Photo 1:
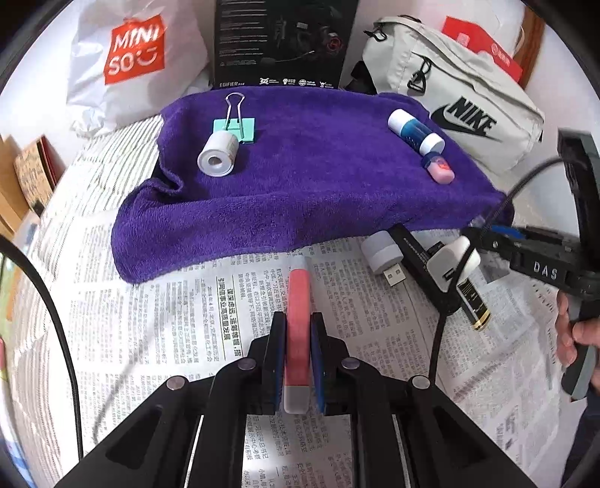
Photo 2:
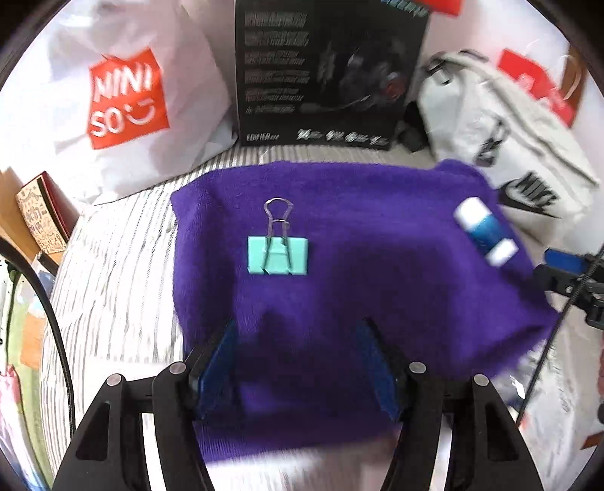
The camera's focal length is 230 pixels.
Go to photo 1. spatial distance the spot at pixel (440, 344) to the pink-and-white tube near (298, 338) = 10 cm.
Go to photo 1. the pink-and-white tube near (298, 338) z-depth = 11 cm.
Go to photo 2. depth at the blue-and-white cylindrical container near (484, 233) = 18 cm.
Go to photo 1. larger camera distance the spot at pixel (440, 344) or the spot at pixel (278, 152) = The spot at pixel (278, 152).
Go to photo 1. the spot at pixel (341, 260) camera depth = 15 cm.
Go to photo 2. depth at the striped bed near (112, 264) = 17 cm.
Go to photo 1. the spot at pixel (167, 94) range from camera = 22 cm.
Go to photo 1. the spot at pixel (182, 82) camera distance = 22 cm.
